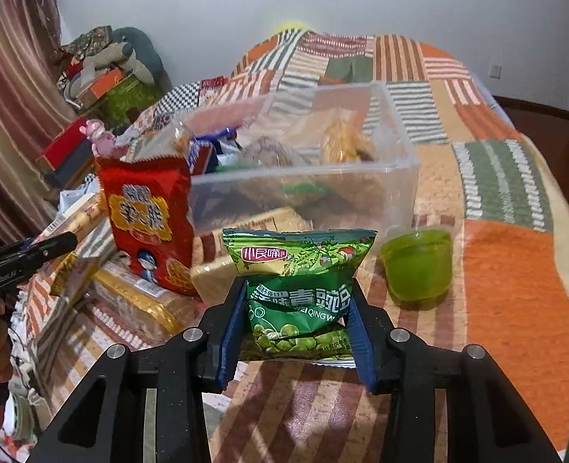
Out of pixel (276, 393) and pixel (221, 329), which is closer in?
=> pixel (221, 329)
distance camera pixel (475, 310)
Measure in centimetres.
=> 13.1 centimetres
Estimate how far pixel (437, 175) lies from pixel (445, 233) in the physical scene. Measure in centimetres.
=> 9.2 centimetres
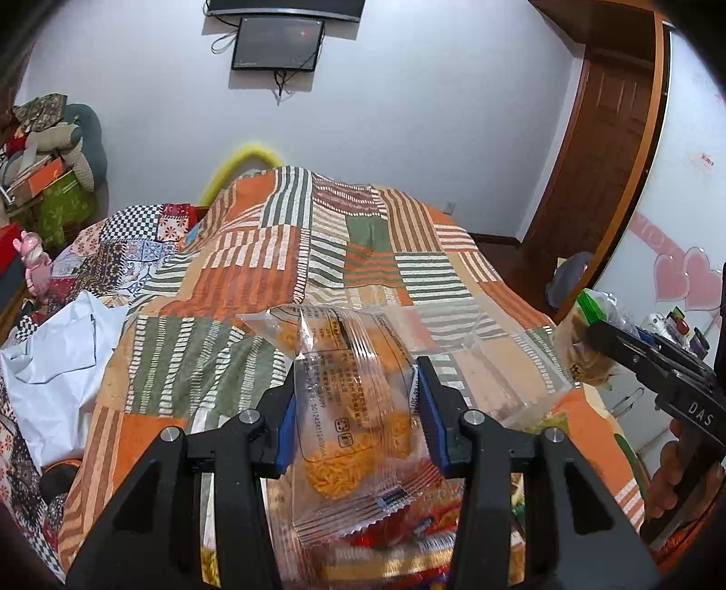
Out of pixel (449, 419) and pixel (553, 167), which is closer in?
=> pixel (449, 419)
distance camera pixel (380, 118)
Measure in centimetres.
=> 128.3 centimetres
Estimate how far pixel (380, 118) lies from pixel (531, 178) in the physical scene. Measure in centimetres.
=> 135.0 centimetres
